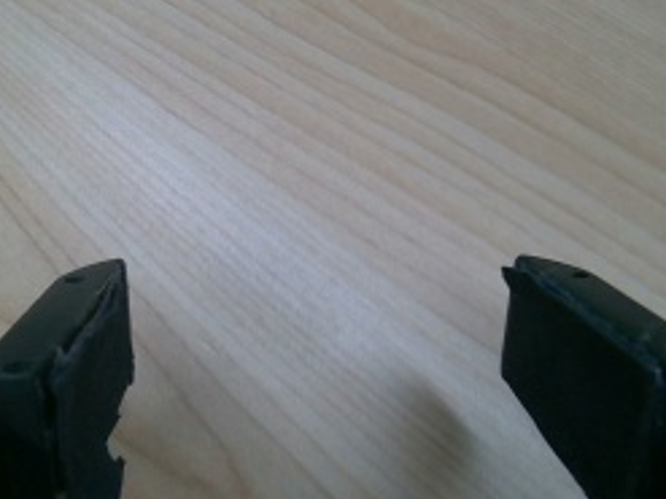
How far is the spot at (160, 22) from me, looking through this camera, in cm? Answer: It's roughly 16.3 cm from the lens.
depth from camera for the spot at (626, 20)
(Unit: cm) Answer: Around 19.9 cm.
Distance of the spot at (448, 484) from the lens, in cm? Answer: I'd estimate 12.1 cm.
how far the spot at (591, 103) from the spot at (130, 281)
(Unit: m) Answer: I get 0.139 m.
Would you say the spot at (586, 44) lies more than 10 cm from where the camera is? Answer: Yes.
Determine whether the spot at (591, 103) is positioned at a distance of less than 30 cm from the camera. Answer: Yes.
